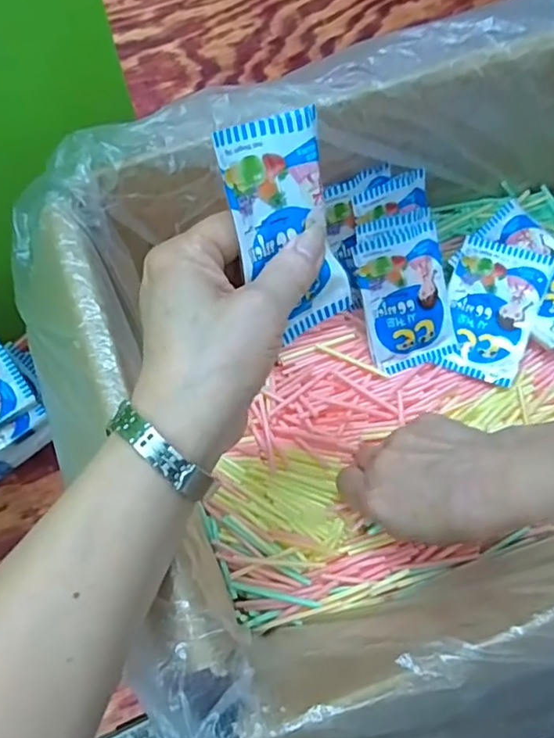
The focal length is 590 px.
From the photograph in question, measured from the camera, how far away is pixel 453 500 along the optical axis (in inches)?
12.76

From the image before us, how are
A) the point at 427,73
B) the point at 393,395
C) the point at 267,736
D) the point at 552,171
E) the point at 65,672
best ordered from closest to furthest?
the point at 65,672 → the point at 267,736 → the point at 427,73 → the point at 393,395 → the point at 552,171

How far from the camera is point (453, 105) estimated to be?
380 mm

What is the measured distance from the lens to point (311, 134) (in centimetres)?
26.5

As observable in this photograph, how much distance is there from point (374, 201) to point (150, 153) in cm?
17.8

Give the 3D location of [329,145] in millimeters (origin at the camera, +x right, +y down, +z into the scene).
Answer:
(33, -140, 368)

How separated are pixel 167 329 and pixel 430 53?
24.4cm

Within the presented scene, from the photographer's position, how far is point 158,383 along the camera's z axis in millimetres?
231

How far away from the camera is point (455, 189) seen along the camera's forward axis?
1.588 feet

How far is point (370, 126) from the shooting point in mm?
365

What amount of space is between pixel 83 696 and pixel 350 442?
0.261 metres

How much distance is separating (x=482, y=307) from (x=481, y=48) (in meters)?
0.184

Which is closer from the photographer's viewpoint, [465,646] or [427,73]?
[465,646]

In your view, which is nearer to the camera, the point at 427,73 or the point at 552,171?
the point at 427,73

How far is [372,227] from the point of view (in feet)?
1.408

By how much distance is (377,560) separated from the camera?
393 millimetres

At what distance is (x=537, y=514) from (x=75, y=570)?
0.222m

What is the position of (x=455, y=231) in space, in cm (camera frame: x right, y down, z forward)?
(15.1, -11.6, 49.7)

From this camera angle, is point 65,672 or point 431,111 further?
point 431,111

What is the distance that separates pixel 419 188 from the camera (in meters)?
0.439

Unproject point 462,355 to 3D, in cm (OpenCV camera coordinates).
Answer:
(14.5, -1.1, 45.9)

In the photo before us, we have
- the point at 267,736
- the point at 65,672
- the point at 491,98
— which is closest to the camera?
the point at 65,672

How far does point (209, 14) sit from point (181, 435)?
708mm
